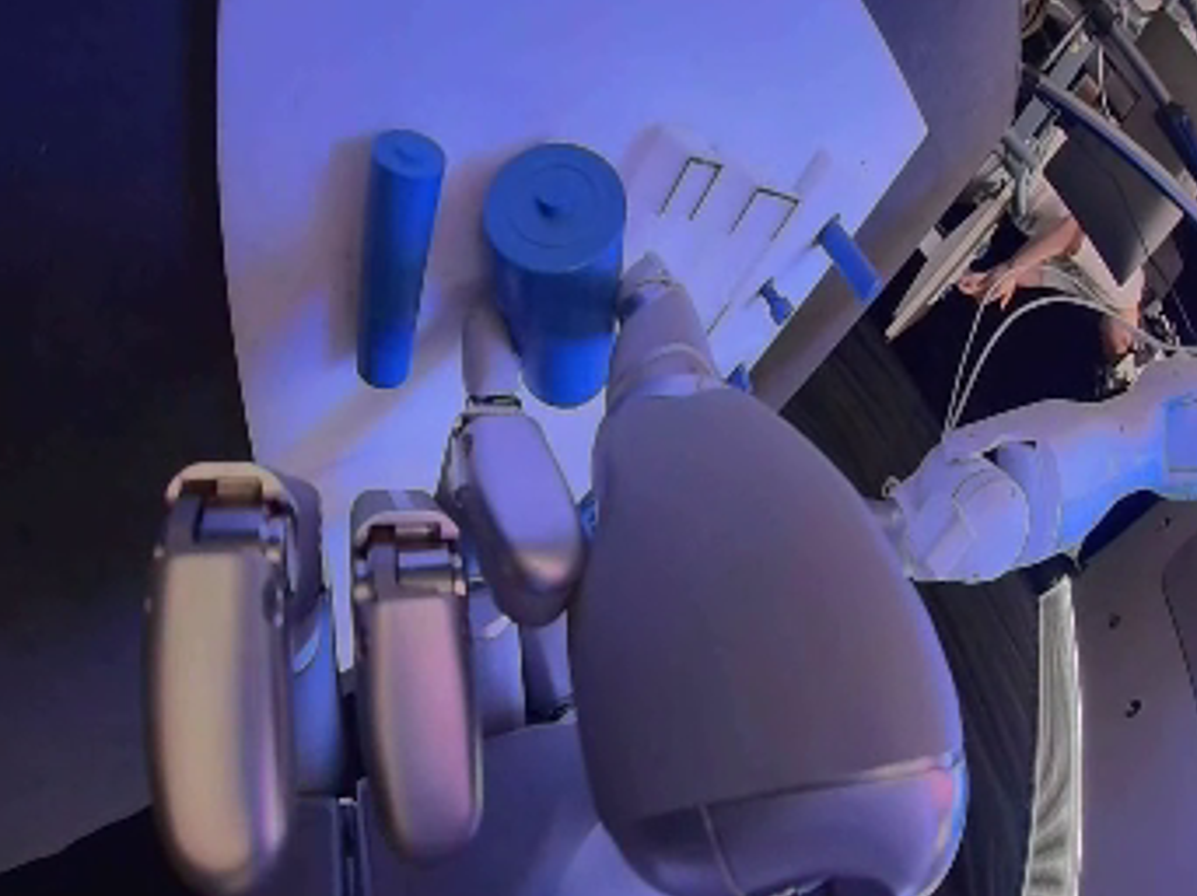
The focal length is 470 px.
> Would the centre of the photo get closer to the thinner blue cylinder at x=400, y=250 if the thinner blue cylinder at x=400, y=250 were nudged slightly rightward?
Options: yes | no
yes
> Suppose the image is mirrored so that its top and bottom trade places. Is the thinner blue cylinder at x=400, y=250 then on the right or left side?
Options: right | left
left
